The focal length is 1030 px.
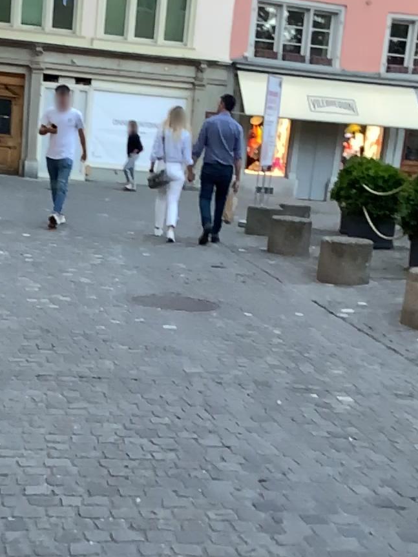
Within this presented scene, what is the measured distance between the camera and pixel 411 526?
11.7 ft

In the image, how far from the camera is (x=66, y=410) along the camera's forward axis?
14.7 feet

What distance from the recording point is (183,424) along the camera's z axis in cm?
445

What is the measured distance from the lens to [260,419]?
4.66 metres

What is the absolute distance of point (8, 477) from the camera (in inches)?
142

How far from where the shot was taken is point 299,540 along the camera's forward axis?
10.9 ft
